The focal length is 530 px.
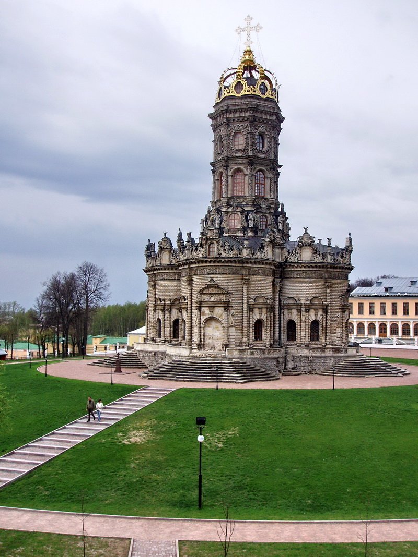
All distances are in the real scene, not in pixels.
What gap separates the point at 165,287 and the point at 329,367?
16.9m

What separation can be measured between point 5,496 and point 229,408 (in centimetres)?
1374

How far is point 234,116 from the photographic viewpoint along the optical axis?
51500 millimetres

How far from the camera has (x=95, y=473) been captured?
2217 cm

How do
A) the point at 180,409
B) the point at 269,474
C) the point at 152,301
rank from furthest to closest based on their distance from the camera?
the point at 152,301 > the point at 180,409 > the point at 269,474

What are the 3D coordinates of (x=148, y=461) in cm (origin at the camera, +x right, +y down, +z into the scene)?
(-264, 804, 2327)

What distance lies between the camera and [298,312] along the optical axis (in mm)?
47781

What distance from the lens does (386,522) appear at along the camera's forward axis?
1727 cm

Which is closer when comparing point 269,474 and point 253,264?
point 269,474

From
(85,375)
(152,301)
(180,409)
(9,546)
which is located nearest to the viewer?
(9,546)

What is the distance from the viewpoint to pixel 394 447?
81.8ft

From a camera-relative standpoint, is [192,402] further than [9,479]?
Yes

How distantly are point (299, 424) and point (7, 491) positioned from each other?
14.7 meters

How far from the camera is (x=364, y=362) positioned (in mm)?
46750

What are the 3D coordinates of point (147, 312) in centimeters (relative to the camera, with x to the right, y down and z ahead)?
(-624, 345, 5356)

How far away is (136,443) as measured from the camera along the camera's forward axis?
25.6 metres

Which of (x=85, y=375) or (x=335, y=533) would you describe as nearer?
(x=335, y=533)

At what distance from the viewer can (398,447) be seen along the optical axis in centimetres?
2492

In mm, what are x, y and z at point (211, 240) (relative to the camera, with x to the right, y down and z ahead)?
(193, -3108, 43594)

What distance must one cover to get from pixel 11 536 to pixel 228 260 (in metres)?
29.6

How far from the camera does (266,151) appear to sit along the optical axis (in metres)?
51.8

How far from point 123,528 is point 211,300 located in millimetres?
27418

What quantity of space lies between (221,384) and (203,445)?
43.4 ft
